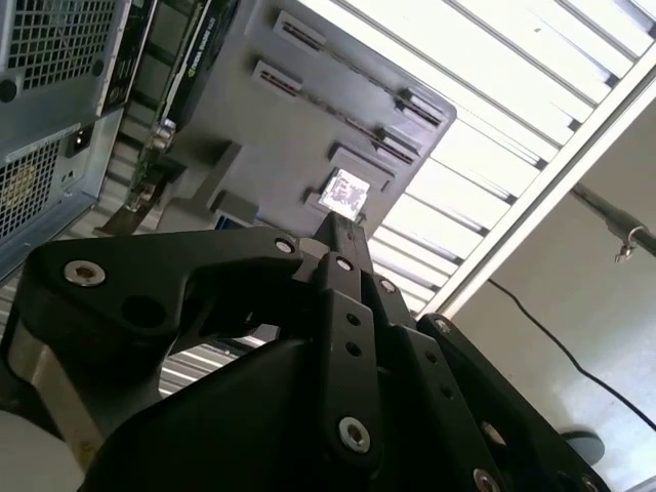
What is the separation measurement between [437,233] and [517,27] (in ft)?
0.599

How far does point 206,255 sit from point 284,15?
244mm

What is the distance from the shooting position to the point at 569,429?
5.876 ft

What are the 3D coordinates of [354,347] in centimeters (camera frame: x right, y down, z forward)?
(0.6, 2.1, 8.4)

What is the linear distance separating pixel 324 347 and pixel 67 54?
0.743ft

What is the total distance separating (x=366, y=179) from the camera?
35.2 cm

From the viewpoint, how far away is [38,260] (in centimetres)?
6.8

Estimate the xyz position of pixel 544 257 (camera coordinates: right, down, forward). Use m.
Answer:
(0.663, 0.038, 1.227)

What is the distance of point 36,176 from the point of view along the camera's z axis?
0.900 feet

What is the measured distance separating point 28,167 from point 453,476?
0.301 m

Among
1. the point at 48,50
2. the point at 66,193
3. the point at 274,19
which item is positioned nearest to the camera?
the point at 48,50

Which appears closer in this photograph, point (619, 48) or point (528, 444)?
point (528, 444)

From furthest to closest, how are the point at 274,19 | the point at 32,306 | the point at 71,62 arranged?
the point at 274,19 > the point at 71,62 > the point at 32,306

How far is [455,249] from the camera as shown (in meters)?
0.405

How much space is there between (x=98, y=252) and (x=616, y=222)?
0.606 m

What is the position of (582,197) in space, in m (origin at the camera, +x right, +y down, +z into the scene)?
(0.371, -0.070, 0.584)

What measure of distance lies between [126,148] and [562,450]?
1.219ft

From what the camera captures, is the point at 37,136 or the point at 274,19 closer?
the point at 37,136

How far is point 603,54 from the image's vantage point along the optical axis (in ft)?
1.031

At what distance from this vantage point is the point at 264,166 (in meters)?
0.352

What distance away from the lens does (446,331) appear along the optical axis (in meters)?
0.114

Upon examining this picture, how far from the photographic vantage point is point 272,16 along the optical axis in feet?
0.963

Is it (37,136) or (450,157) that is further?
(450,157)
